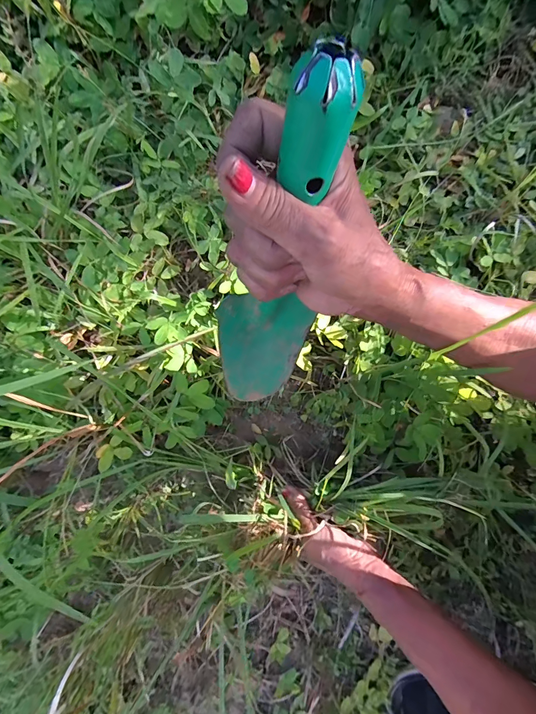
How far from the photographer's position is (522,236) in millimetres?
386

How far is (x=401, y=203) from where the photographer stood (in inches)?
15.56

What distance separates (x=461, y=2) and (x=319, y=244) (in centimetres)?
42.3

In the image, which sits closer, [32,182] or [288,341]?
[288,341]

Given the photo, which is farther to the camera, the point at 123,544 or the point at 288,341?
the point at 123,544

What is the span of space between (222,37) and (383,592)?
0.59m

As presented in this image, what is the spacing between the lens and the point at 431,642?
0.28m

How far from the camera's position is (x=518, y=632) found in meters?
0.46

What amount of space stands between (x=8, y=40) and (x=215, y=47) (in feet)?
0.70

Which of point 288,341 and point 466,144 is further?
point 466,144

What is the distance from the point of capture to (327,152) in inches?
5.38

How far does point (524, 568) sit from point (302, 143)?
0.55 metres

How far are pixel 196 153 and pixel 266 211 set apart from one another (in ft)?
0.92

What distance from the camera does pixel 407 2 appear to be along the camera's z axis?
1.232ft

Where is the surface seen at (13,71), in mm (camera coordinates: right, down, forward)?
(-273, -305, 377)

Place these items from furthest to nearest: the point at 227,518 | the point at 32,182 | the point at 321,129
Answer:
the point at 32,182, the point at 227,518, the point at 321,129

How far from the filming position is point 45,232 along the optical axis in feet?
1.18

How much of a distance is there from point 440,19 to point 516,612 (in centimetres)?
70.2

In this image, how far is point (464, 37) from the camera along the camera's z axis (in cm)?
37.8

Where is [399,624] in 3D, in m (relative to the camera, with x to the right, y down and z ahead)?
(0.110, 0.224, 0.295)

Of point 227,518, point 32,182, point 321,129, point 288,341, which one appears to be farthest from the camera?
point 32,182

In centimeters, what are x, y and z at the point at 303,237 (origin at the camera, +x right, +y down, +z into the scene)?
(1.5, -5.2, 15.2)

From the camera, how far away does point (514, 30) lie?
0.39 m
